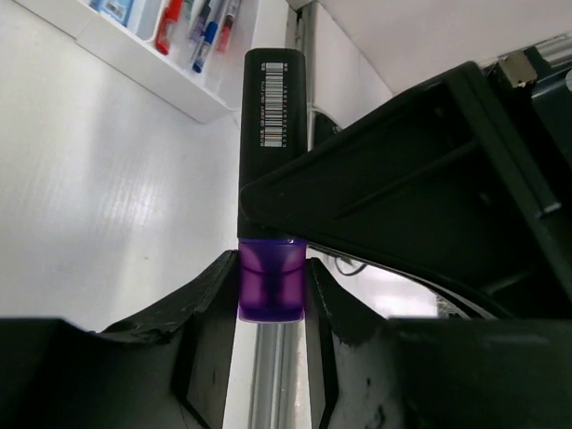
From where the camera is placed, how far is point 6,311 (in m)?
0.216

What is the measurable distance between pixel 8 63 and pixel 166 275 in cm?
18.3

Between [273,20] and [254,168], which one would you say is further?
[273,20]

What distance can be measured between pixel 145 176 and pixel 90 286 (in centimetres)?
9.7

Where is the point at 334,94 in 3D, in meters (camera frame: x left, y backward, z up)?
(-0.075, -0.566, 0.185)

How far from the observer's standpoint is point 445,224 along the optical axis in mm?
111

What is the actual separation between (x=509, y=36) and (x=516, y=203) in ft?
2.205

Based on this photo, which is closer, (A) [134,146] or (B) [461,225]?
(B) [461,225]

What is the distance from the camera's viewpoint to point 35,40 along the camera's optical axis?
253mm

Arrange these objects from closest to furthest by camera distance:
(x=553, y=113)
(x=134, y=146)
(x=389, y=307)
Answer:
(x=553, y=113)
(x=134, y=146)
(x=389, y=307)

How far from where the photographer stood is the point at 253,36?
1.234ft

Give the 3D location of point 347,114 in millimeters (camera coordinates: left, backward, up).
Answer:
(-99, -589, 160)

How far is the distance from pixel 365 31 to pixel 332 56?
98 mm

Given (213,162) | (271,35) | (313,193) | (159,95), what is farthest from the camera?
(271,35)

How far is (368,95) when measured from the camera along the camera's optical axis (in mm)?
669

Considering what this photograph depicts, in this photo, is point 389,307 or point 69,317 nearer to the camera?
point 69,317

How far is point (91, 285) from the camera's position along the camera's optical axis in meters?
0.256

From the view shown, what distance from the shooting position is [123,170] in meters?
0.288

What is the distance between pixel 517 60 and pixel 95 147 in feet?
0.887

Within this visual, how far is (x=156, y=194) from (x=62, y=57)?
11.9 centimetres

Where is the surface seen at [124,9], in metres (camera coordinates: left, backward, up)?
(0.128, -0.290, 0.162)

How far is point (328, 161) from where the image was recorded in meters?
0.126

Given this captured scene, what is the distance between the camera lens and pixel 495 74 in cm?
10.3
